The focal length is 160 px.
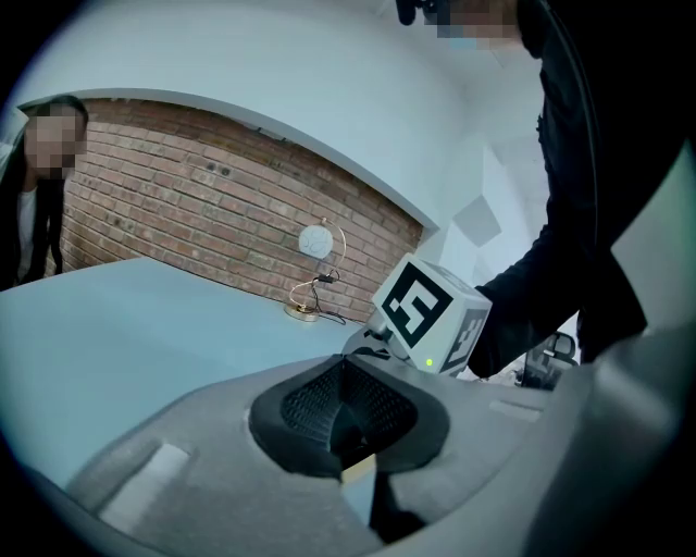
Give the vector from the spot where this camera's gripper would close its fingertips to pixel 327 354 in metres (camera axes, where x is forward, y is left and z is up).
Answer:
(0.343, 0.060, -0.173)

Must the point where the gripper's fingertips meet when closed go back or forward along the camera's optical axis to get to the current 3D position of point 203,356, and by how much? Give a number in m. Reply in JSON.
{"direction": "forward", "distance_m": 0.123}

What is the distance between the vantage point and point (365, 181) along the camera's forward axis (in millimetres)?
729

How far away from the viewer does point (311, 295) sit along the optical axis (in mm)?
792

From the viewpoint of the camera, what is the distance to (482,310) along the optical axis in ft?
0.34

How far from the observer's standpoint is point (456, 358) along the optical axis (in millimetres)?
105

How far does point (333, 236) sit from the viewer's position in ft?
2.58

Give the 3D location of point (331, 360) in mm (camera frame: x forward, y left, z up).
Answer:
(97, 9, -53)

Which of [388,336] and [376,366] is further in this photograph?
[388,336]

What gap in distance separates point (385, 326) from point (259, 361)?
0.30 m

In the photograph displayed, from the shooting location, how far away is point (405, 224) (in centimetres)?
95.1

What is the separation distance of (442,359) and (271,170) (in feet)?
2.73

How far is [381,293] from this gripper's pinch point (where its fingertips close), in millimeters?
66

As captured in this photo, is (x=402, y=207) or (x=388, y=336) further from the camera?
(x=402, y=207)

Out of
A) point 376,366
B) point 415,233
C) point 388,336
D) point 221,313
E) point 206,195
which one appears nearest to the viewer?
point 376,366

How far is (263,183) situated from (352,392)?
0.79m

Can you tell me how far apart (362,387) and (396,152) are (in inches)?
37.24

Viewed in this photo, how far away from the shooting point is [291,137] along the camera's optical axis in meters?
0.55

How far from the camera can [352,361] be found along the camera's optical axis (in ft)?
0.31

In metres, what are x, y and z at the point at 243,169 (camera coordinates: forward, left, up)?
(0.561, 0.438, 0.463)

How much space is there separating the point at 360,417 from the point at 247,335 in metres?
0.39

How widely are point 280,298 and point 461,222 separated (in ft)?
3.64

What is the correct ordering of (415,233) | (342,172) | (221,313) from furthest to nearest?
(415,233) → (342,172) → (221,313)

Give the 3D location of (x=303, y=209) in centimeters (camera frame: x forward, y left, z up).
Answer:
(70.5, 19.0, 30.9)

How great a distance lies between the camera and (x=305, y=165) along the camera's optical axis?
2.173ft

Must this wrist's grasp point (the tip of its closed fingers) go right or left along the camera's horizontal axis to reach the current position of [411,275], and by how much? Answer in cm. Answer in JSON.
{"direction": "right", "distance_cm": 4.6}

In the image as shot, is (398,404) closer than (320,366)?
Yes
